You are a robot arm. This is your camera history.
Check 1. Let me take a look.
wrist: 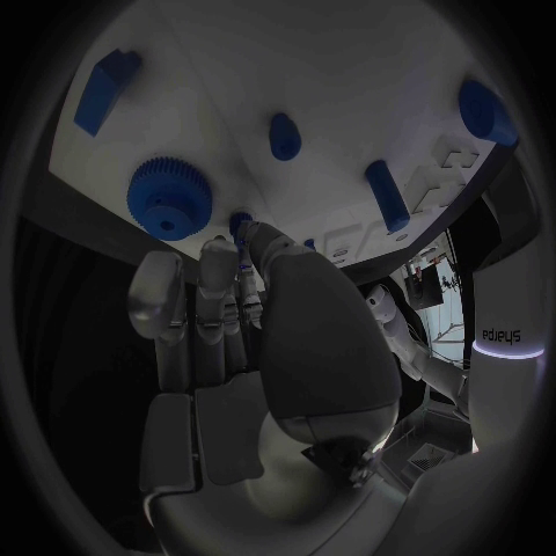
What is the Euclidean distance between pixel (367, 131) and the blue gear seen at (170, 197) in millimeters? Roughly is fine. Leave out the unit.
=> 116
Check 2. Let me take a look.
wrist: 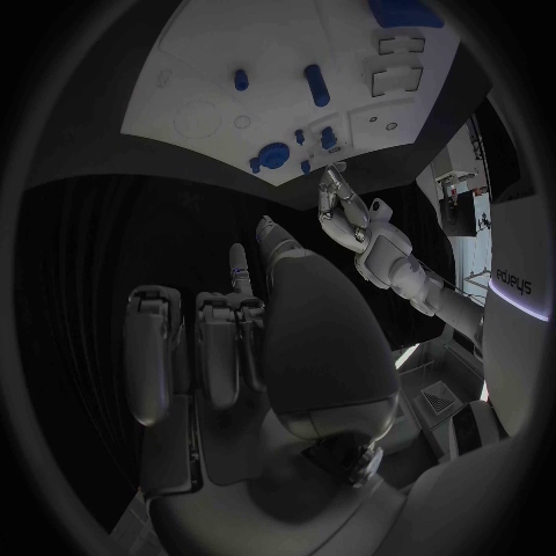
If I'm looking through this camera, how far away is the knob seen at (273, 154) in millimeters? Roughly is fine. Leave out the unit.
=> 255
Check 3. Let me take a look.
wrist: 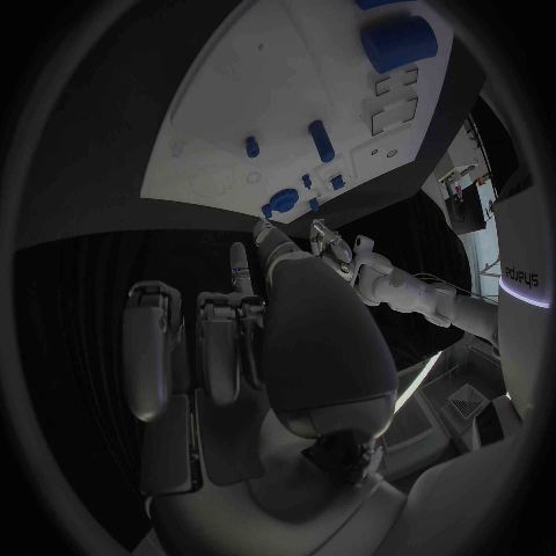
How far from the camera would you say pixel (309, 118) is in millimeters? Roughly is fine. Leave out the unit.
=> 126
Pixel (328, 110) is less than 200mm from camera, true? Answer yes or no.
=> Yes.
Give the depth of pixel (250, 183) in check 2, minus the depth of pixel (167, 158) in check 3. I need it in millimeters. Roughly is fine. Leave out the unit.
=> 273
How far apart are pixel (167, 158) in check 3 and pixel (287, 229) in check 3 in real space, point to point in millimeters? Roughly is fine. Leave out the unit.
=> 473
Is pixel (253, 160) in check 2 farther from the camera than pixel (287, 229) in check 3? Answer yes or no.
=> No.
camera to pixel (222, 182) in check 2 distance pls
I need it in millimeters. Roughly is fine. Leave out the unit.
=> 346
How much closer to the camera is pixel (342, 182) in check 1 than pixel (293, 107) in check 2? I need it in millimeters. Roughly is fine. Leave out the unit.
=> 69
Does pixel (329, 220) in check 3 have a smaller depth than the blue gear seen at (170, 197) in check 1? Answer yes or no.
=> No.
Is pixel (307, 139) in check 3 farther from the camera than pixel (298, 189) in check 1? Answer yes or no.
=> Yes.
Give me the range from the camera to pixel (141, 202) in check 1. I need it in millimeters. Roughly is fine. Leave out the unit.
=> 71
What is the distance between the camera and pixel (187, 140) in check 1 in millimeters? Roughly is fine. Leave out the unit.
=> 64
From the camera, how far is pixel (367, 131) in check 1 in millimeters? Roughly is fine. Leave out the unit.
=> 61
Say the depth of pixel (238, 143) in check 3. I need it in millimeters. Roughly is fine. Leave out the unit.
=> 133
